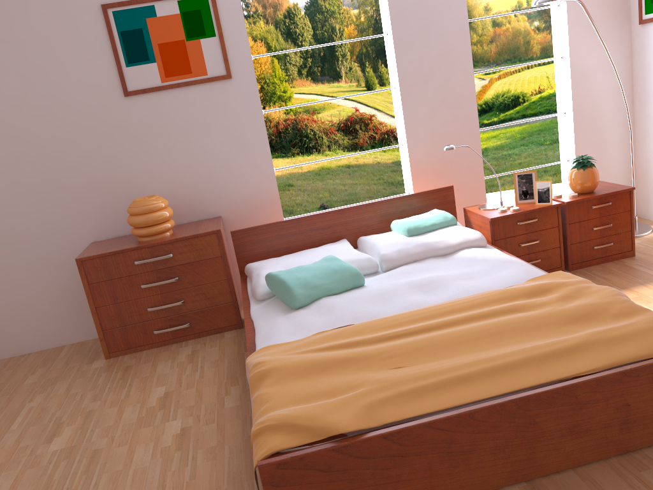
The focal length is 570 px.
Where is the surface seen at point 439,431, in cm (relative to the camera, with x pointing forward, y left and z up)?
(166, -33, -55)

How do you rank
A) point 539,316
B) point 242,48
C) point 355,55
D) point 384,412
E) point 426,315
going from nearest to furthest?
point 384,412
point 539,316
point 426,315
point 242,48
point 355,55

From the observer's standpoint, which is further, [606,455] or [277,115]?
[277,115]

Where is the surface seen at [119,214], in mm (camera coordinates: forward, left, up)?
(3515, 1286, 188)

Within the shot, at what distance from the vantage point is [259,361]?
2.10 metres

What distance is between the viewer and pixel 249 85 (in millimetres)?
3474

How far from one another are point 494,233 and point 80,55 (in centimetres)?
260

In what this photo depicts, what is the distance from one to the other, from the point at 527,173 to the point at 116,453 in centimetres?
261

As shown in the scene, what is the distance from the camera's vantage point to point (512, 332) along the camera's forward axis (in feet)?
6.63

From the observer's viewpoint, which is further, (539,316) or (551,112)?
(551,112)

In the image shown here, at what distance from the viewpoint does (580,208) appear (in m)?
3.28

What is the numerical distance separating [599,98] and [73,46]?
3.40 m

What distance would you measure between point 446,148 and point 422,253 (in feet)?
2.22

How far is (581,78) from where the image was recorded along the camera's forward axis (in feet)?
12.6

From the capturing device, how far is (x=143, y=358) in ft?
10.5

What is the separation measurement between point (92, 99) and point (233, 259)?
4.21ft

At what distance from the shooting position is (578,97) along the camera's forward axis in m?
3.86

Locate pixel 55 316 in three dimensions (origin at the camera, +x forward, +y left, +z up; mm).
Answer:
(3588, 1718, -455)

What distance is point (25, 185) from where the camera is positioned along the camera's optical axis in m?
3.38

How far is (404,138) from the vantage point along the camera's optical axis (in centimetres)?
375

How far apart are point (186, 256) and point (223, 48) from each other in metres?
1.27

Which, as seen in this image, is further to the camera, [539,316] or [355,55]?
[355,55]

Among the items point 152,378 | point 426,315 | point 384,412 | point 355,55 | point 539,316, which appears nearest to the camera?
point 384,412
